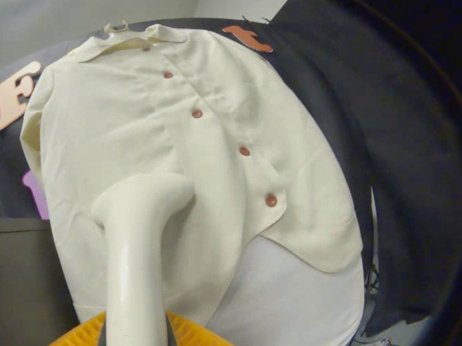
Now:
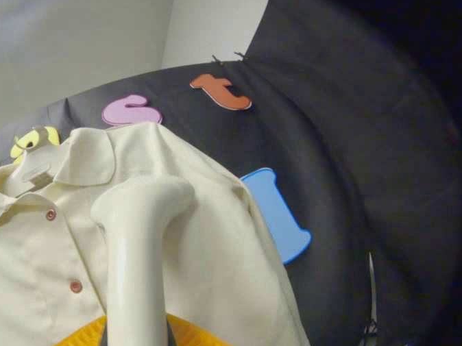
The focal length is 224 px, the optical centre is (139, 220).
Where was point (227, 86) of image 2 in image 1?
[254, 36]
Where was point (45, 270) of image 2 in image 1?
[143, 73]
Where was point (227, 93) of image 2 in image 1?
[253, 40]
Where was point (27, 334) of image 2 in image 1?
[120, 106]
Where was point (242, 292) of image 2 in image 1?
[268, 96]
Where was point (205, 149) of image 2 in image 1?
hidden
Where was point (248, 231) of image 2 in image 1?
[267, 74]
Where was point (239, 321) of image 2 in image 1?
[270, 109]
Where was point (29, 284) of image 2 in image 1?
[129, 80]
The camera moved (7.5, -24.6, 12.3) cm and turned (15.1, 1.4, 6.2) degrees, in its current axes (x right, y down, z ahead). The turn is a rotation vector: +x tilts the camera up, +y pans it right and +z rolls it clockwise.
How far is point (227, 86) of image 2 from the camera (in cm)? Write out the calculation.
Same point in image 1: (254, 36)
Lens distortion: too large to triangulate
Depth ≈ 71.0 cm
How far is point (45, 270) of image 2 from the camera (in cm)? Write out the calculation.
Same point in image 1: (143, 73)
Lens distortion: too large to triangulate
Depth ≈ 22.2 cm
